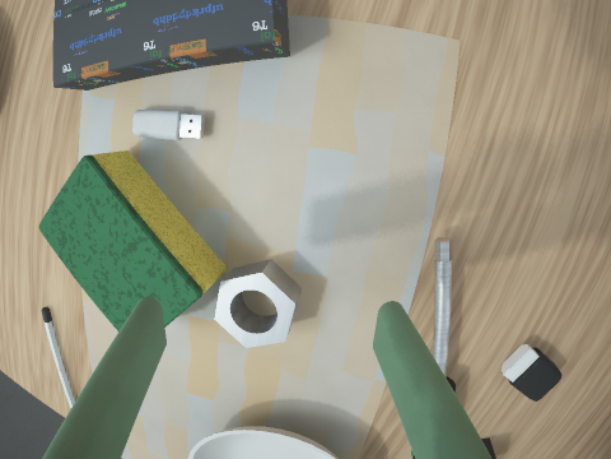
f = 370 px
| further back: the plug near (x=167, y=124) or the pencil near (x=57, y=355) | The pencil. |
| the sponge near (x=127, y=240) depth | 161 millimetres. |
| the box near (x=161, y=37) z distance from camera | 143 millimetres. |
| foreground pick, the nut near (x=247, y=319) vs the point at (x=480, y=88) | The point at (x=480, y=88). |
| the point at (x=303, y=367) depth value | 209 millimetres. |
